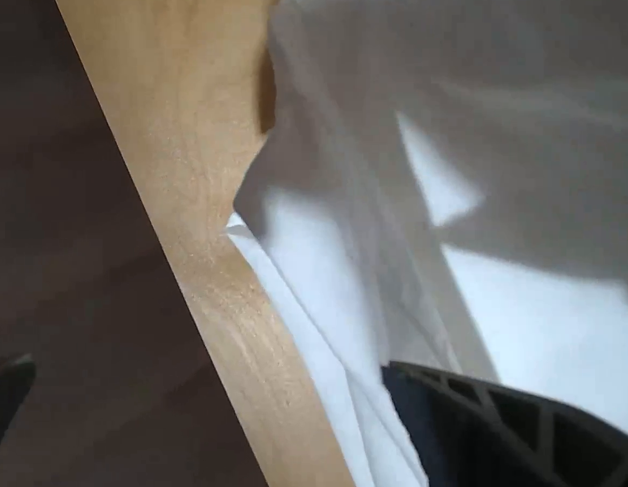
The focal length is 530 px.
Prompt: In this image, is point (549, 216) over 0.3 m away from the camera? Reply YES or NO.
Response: NO

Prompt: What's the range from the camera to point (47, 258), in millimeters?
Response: It's about 694 mm away.

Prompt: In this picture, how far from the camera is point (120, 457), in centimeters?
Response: Roughly 74.5 cm from the viewpoint.

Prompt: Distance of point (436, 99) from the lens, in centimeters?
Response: That's 15.2 cm.

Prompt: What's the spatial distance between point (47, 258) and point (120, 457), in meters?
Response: Roughly 0.318 m in a straight line.

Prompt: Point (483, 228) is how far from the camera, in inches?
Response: Close to 6.4 in.

